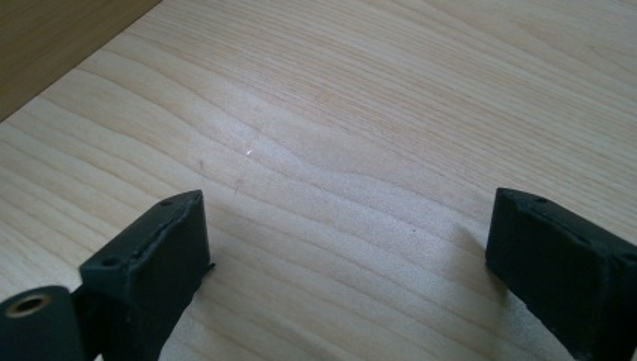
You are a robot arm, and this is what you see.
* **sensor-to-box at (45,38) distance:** 12 centimeters.
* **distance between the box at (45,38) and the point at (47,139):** 4 centimeters.
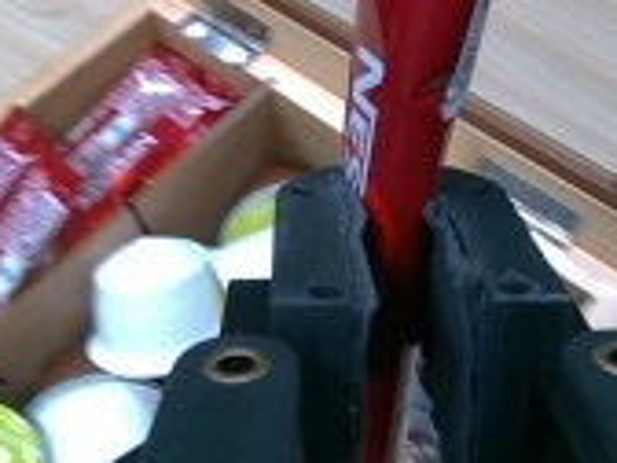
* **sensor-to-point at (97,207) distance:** 28 centimeters.
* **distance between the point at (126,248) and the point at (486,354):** 21 centimeters.
